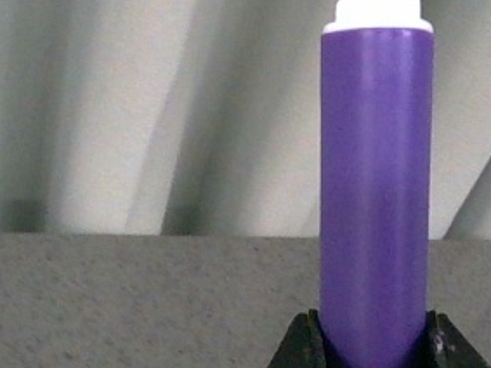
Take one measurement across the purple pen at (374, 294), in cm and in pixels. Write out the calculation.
Real size ≈ 1.4 cm
Edges: (321, 294), (425, 295)
Size in the image = √((425 - 321)² + (295 - 294)²) = 104 px
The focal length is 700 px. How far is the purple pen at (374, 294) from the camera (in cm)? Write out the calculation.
Depth = focal length × real size / size in the image = 700 × 1.4 / 104 = 9.4 cm
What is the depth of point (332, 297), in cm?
9.1
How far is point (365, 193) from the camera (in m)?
0.088
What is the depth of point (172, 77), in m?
0.400
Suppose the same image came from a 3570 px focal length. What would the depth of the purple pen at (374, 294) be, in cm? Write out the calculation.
Depth = focal length × real size / size in the image = 3570 × 1.4 / 104 = 48.1 cm
